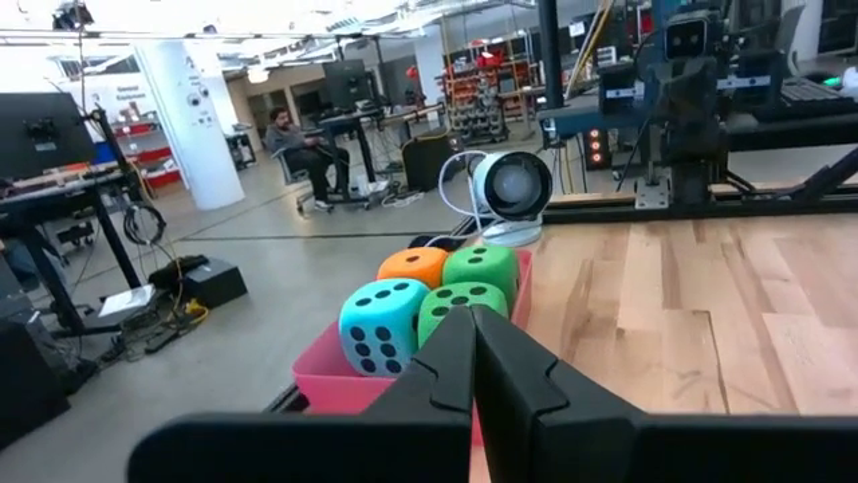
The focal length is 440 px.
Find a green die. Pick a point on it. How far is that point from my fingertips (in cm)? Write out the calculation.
Where the fingertips would meet: pixel (473, 321), depth: about 11.0 cm
Green die: pixel (477, 263), depth: about 47.7 cm
Ahead = object depth - fingertip depth = 47.7 - 11.0 = 36.7 cm
Right of the fingertips: about 3.9 cm
Down from the fingertips: about 0.0 cm
Distance = sqrt(ahead^2 + right^2 + down^2) = sqrt(36.7^2 + 3.9^2 + 0.0^2) = 36.9 cm
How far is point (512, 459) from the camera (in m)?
0.072
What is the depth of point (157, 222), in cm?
343.1
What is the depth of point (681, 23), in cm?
50.1
